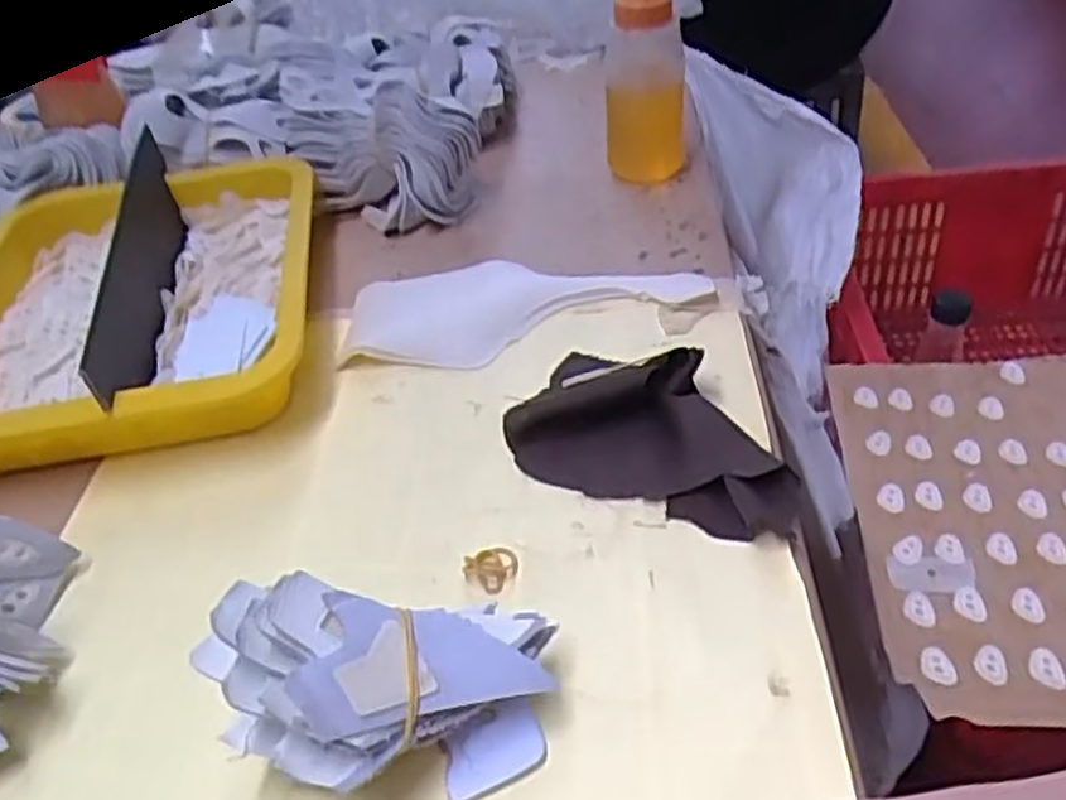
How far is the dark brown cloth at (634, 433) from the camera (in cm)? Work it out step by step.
Edges: (503, 416), (799, 510)
Physical size ≈ 13.7 cm
Size in the image = sqrt((799 - 503)^2 + (510 - 416)^2) = 311 px
Focal length ≈ 930 px
Depth = focal length * physical size / size in the image = 930 * 13.7 / 311 = 41.0 cm
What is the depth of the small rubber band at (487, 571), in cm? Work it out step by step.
Edges: (462, 570), (518, 570)
Physical size ≈ 2.3 cm
Size in the image = 518 - 462 = 56 px
Depth = focal length * physical size / size in the image = 930 * 2.3 / 56 = 38.2 cm
